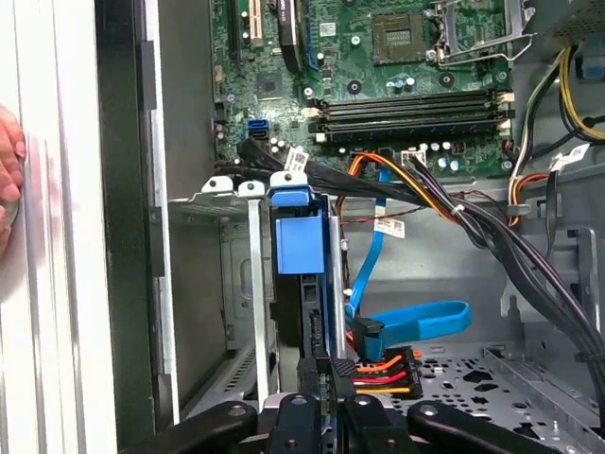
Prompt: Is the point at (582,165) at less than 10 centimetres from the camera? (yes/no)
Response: no

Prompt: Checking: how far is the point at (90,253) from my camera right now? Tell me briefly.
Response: Roughly 35.3 centimetres from the viewpoint.

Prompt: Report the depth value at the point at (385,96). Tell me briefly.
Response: 31.0 centimetres.

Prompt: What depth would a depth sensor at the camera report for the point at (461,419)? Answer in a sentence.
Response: It's 9.9 centimetres away.

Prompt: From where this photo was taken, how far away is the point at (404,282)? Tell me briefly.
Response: Approximately 32.9 centimetres.

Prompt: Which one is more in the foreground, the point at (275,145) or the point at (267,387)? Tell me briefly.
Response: Should be the point at (267,387).

